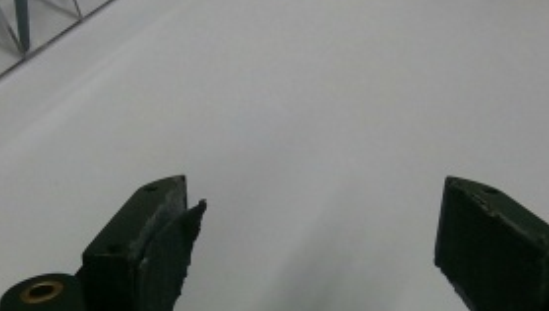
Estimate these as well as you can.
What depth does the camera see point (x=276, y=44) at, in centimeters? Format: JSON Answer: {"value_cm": 26.0}
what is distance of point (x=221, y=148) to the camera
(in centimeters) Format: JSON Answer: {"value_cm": 21.2}
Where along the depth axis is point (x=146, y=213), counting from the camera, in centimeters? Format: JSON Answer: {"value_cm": 8.3}
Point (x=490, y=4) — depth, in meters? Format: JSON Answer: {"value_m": 0.298}
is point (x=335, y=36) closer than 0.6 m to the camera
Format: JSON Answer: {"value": true}
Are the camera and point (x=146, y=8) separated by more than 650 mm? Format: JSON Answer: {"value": false}
